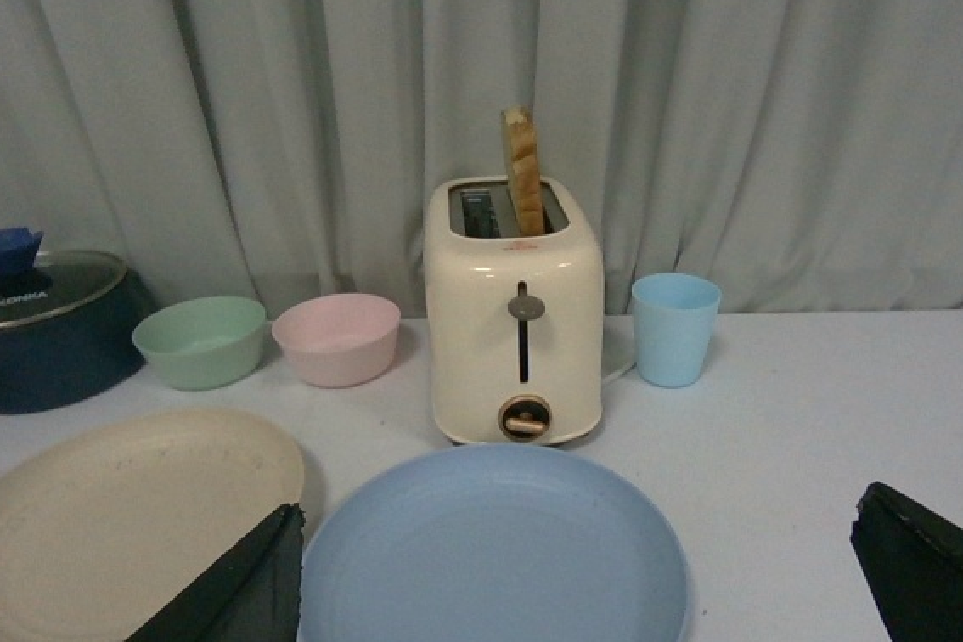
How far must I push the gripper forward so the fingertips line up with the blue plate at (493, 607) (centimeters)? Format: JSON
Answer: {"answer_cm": 19.4}
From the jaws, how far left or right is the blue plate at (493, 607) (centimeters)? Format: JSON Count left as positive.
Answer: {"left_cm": 1.1}
